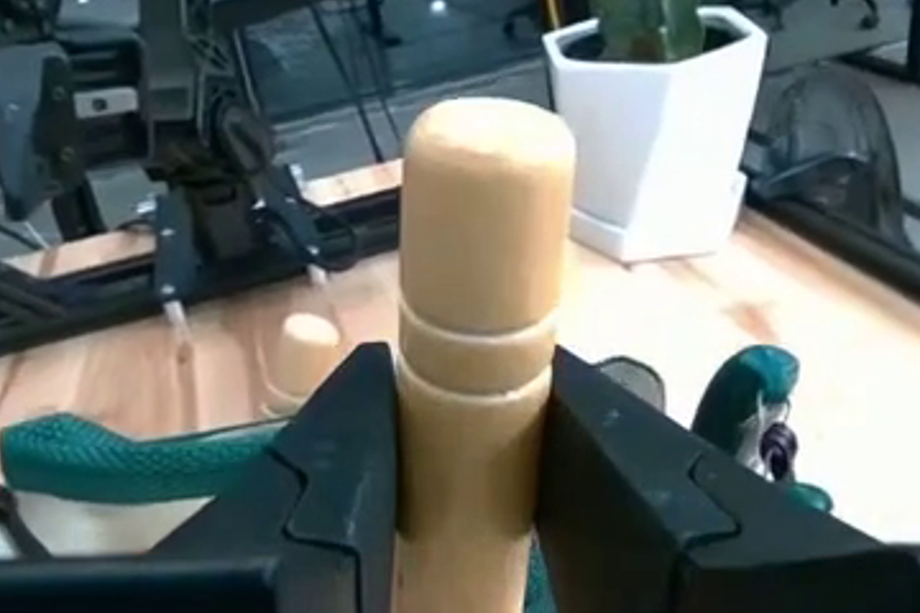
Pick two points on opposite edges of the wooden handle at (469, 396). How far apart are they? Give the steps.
Real size ≈ 1.6 cm
Edges: (399, 392), (544, 401)
Apparent size = √((544 - 399)² + (401 - 392)²) = 145 px
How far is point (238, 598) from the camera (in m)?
0.034
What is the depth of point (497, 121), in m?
0.081
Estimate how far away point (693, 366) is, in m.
0.450
